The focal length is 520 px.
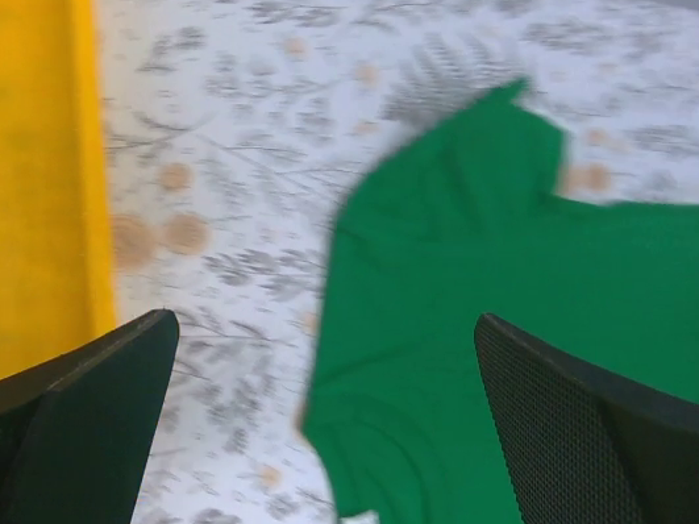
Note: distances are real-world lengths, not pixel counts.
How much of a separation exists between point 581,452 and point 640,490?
0.055ft

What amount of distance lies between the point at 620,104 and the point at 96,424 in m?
0.542

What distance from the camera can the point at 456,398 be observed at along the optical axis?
16.06 inches

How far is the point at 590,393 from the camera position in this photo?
3.50 inches

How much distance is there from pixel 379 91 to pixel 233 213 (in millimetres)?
154

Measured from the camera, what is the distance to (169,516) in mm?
325

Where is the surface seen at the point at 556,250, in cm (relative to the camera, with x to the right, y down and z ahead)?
(18.0, -1.0, 45.6)

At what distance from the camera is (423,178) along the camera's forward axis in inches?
16.23

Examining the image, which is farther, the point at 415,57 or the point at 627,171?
the point at 627,171

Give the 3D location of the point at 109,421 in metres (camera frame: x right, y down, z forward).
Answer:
(-0.051, 0.034, 0.106)

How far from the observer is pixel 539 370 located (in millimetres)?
108

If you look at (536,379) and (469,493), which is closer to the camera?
(536,379)

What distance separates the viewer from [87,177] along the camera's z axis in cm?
31.4

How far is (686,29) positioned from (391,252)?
1.389 ft

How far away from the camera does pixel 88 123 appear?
0.319 metres

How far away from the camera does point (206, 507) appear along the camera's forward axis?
1.095ft

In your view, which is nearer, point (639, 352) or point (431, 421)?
point (431, 421)

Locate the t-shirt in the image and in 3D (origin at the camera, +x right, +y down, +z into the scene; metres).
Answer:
(548, 270), at (0.171, 0.007, 0.452)
